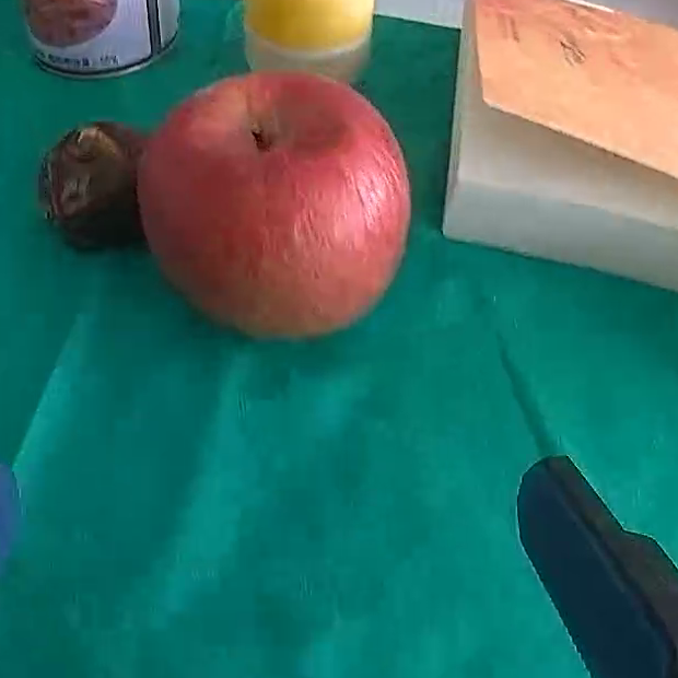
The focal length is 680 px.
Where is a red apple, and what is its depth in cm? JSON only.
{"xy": [275, 206], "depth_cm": 14.1}
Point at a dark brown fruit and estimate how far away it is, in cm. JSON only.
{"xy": [92, 184], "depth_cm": 18.4}
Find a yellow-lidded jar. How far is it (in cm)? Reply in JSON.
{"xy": [311, 9], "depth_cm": 20.6}
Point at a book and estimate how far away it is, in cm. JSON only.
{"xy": [671, 140], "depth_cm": 17.5}
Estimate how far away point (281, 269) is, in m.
0.145
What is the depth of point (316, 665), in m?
0.126
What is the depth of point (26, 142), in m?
0.226
